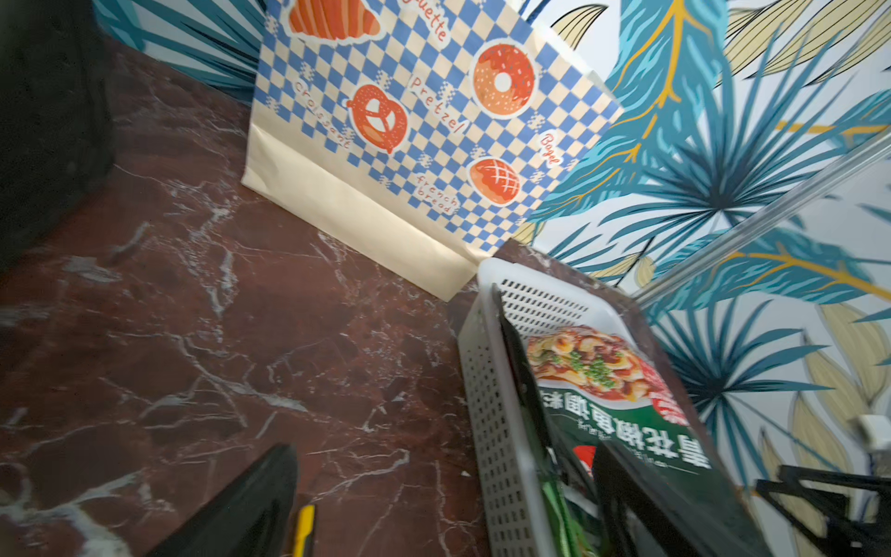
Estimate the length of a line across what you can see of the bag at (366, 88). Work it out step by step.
Actual size ≈ 27.0 cm
Endpoints: (266, 29), (546, 194)
Apparent size = √((546 − 266)² + (194 − 29)²) = 325 px
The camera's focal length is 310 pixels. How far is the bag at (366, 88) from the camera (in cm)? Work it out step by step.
Distance from the camera = focal length × actual size ÷ apparent size = 310 × 27.0 ÷ 325 = 25.8 cm
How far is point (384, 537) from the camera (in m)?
0.24
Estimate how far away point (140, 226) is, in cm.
26.8
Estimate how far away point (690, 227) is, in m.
0.73
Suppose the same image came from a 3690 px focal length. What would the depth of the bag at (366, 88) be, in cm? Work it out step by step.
Distance from the camera = focal length × actual size ÷ apparent size = 3690 × 27.0 ÷ 325 = 306.6 cm
